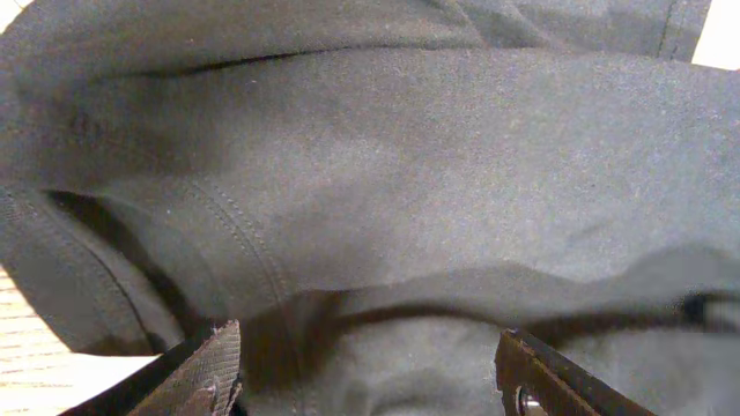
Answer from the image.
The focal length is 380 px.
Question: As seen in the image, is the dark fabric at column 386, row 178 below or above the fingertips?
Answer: above

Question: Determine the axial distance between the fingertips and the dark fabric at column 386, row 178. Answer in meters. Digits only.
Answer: 0.080

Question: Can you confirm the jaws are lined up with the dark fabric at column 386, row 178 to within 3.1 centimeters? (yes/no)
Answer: yes

